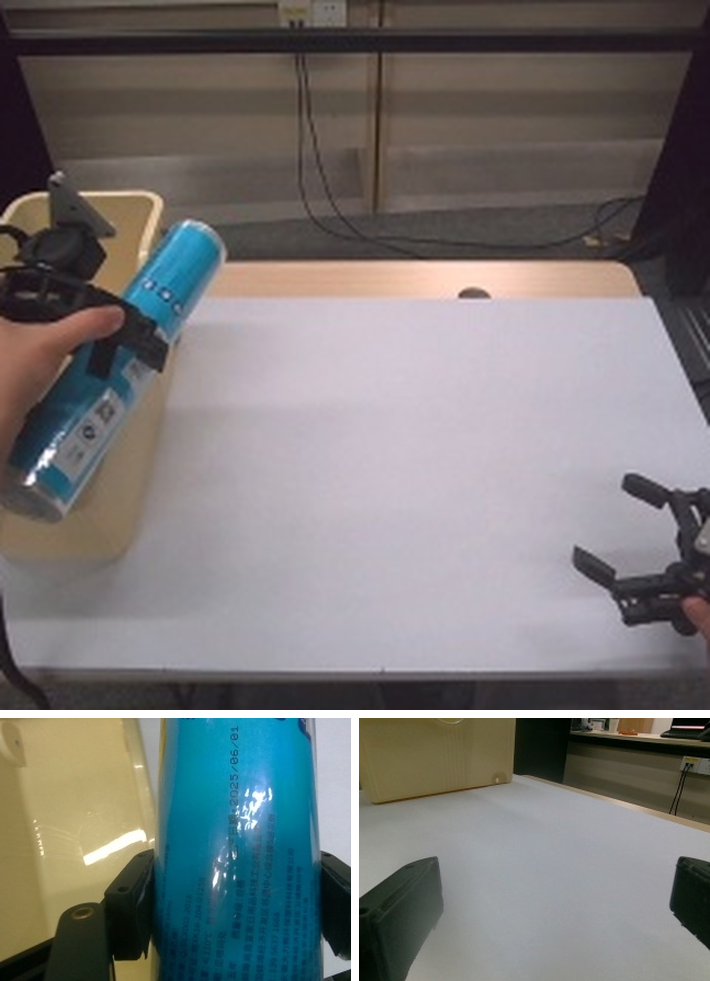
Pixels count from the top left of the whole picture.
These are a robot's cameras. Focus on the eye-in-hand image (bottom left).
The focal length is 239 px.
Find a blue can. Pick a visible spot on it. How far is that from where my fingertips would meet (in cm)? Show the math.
Where the fingertips would meet: pixel (227, 865), depth ≈ 11.4 cm
Blue can: pixel (238, 854), depth ≈ 6.9 cm
Ahead = object depth − fingertip depth = 6.9 − 11.4 = -4.5 cm
Right of the fingertips ≈ -0.1 cm
Down from the fingertips ≈ -0.6 cm
Total distance = √(ahead² + right² + down²) = √((-4.5)² + (-0.1)² + (-0.6)²) = 4.5 cm
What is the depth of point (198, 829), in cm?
7.2
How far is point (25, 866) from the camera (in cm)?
26.9
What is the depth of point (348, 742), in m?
0.367
